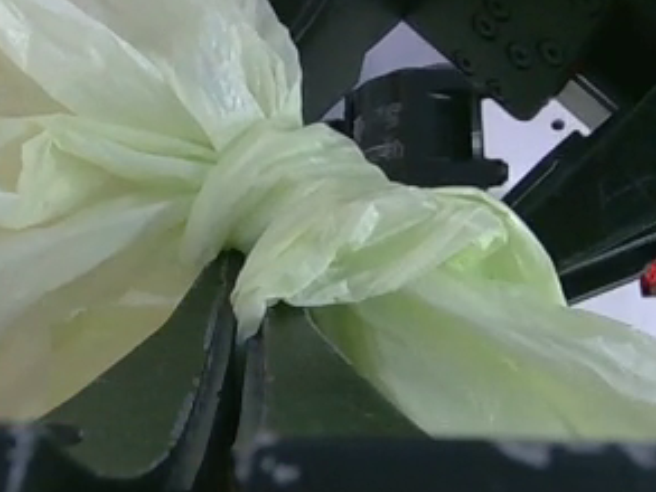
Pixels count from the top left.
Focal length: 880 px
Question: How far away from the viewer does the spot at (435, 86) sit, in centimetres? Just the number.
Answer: 44.2

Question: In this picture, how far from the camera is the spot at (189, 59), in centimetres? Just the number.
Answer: 14.5

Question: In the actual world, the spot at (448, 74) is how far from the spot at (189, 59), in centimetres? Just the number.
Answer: 31.5

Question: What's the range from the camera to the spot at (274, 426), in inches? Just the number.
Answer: 3.1

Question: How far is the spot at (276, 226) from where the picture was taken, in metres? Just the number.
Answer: 0.131

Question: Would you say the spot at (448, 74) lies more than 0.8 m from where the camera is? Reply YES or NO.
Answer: NO

